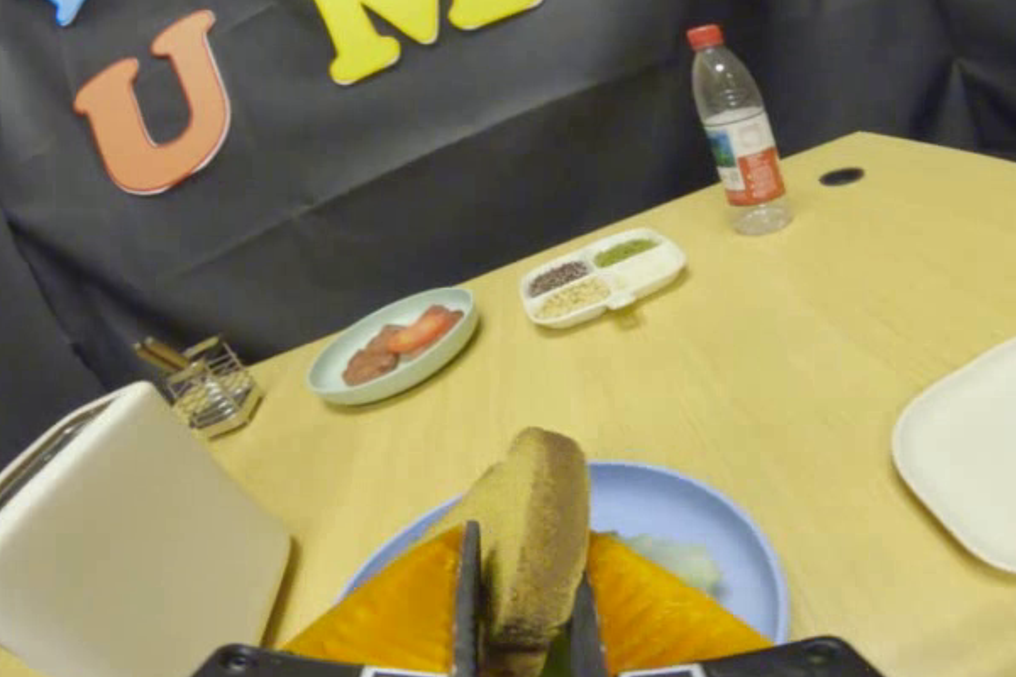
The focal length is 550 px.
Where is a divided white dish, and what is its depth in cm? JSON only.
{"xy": [607, 276], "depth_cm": 54.7}
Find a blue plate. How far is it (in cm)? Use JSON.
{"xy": [695, 511], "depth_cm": 21.4}
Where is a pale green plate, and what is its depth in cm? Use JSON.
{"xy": [393, 344], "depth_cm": 57.6}
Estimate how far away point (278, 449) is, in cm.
46.6
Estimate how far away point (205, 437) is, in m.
0.55
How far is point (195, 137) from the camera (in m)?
0.76
